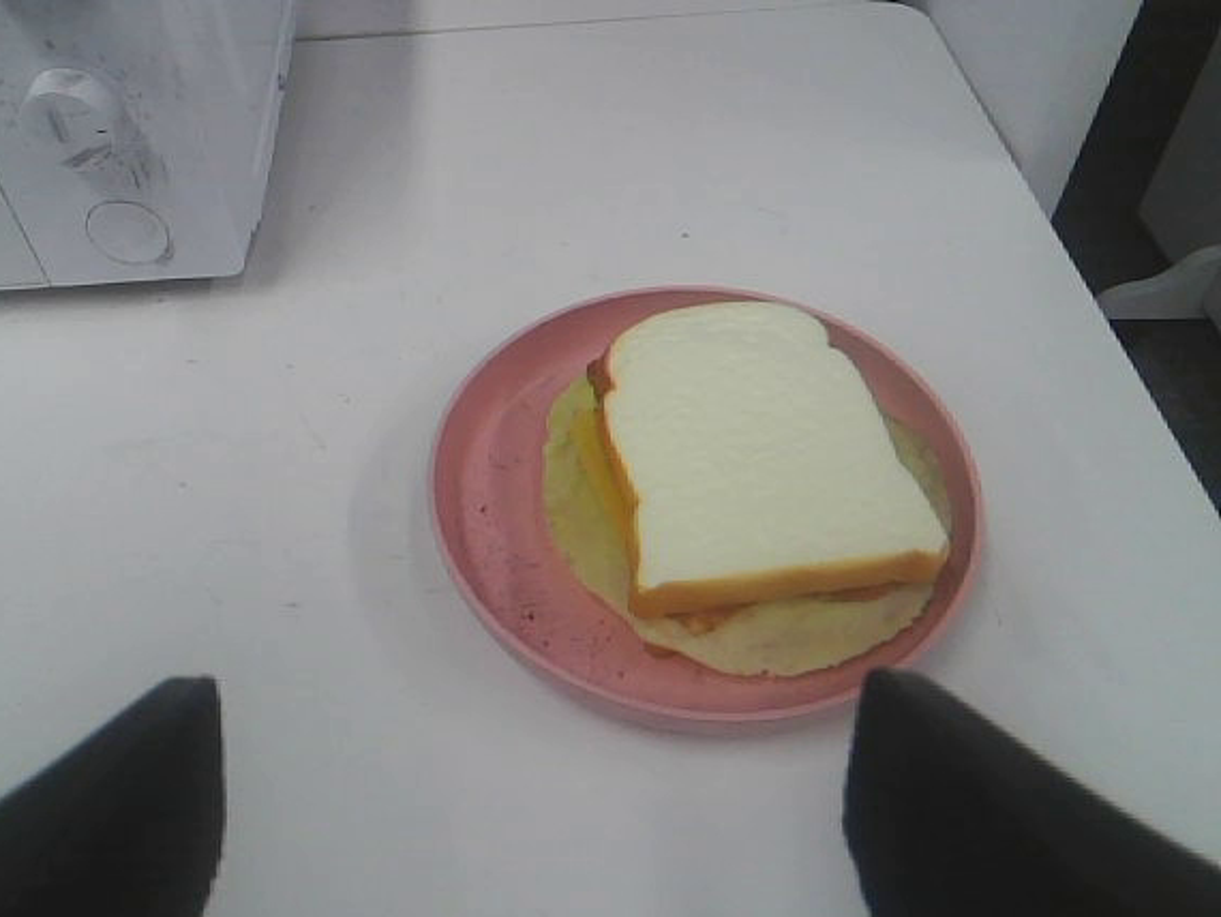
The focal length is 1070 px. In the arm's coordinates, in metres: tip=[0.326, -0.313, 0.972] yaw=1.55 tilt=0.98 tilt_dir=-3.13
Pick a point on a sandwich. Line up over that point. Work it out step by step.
Sandwich: at (761, 461)
Going straight down, the gripper lands: below the picture
Offset right in the picture ≈ 0.078 m
Offset up in the picture ≈ 0.184 m
Picture right, in the arm's axes = (cos(yaw), sin(yaw)) = (cos(1.55), sin(1.55)) = (0.021, 1.000)
Picture up, in the arm's axes = (-sin(yaw), cos(yaw)) = (-1.000, 0.021)
Move = offset right * picture right + offset up * picture up = 0.078 * (0.021, 1.000) + 0.184 * (-1.000, 0.021) = (-0.182, 0.082) m
Goal = tip + move = (0.326, -0.313) + (-0.182, 0.082) = (0.144, -0.231) m
Distance to move = sqrt((-0.182)^2 + 0.082^2) = 0.200 m
Lined up to begin with (within 0.02 m)? 0.200 >= 0.02, so no
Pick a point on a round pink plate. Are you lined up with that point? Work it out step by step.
Round pink plate: at (493, 515)
Going straight down, the gripper lands: below the picture
Offset right in the picture ≈ -0.022 m
Offset up in the picture ≈ 0.193 m
Picture right, in the arm's axes = (cos(yaw), sin(yaw)) = (cos(1.55), sin(1.55)) = (0.021, 1.000)
Picture up, in the arm's axes = (-sin(yaw), cos(yaw)) = (-1.000, 0.021)
Move = offset right * picture right + offset up * picture up = -0.022 * (0.021, 1.000) + 0.193 * (-1.000, 0.021) = (-0.193, -0.018) m
Goal = tip + move = (0.326, -0.313) + (-0.193, -0.018) = (0.133, -0.331) m
Distance to move = sqrt((-0.193)^2 + (-0.018)^2) = 0.194 m
Lined up (within 0.02 m)? 0.194 >= 0.02, so no
